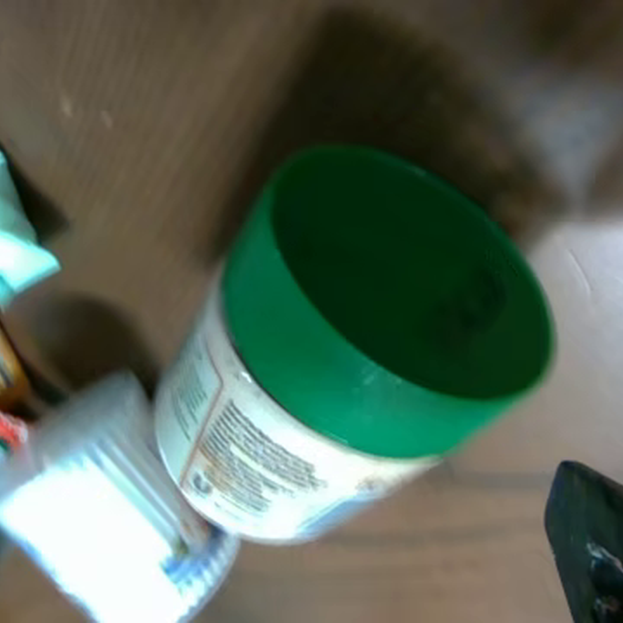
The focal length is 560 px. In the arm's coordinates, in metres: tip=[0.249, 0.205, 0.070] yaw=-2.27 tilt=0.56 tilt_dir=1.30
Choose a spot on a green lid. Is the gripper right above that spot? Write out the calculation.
Green lid: at (388, 317)
Going straight down, the gripper lands at: (303, 445)
Error right in the picture ~ 0.009 m
Error up in the picture ~ 0.026 m
Picture right, in the arm's axes = (cos(yaw), sin(yaw)) = (cos(-2.27), sin(-2.27)) = (-0.644, -0.765)
Picture up, in the arm's axes = (-sin(yaw), cos(yaw)) = (0.765, -0.644)
Move = error right * picture right + error up * picture up = 0.009 * (-0.644, -0.765) + 0.026 * (0.765, -0.644) = (0.014, -0.024) m
Goal = tip + move = (0.249, 0.205) + (0.014, -0.024) = (0.263, 0.181) m
Distance to move = sqrt(0.014**2 + (-0.024)**2) = 0.028 m
Lined up (within 0.02 m)? 0.028 >= 0.02, so no
